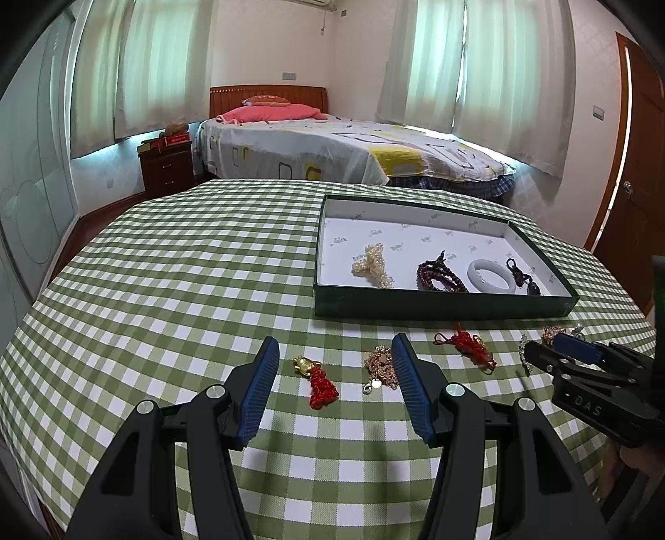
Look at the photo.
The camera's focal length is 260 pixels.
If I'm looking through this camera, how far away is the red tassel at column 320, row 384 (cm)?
15.9 cm.
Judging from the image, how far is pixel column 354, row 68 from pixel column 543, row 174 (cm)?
209.7 cm.
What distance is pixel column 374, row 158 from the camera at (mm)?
603 mm.
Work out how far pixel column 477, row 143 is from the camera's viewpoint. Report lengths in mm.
1442 mm.
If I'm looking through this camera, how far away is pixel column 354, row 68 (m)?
2.008 m.
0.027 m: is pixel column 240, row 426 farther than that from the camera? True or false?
True.
